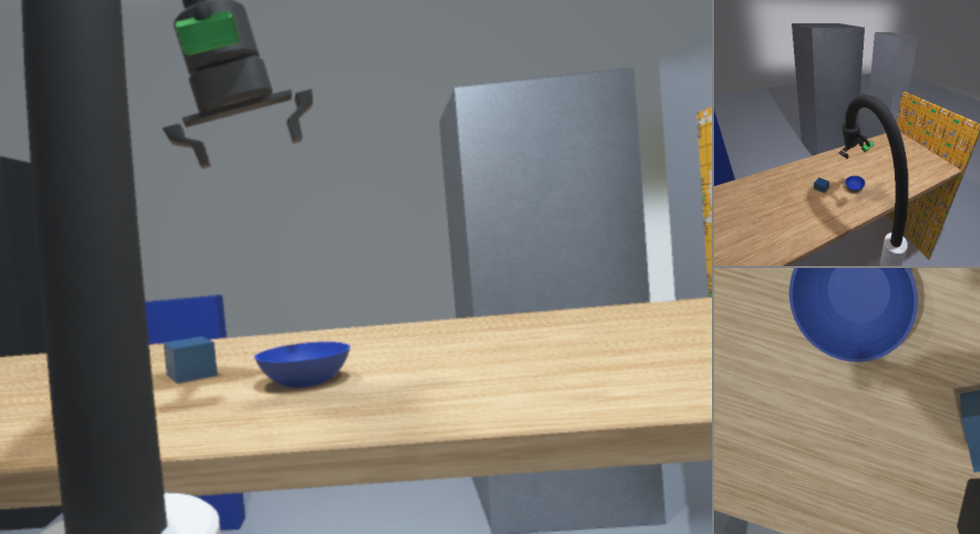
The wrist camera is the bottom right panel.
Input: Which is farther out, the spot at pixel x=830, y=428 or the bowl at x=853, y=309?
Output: the spot at pixel x=830, y=428
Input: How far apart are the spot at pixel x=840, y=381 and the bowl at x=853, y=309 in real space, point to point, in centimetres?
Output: around 7.7 cm
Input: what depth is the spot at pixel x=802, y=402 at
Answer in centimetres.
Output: around 40.1 cm
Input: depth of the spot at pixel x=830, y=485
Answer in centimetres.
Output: around 45.8 cm
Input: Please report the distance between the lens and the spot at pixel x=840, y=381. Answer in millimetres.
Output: around 378 mm
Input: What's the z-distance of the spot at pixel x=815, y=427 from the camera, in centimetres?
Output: around 41.5 cm
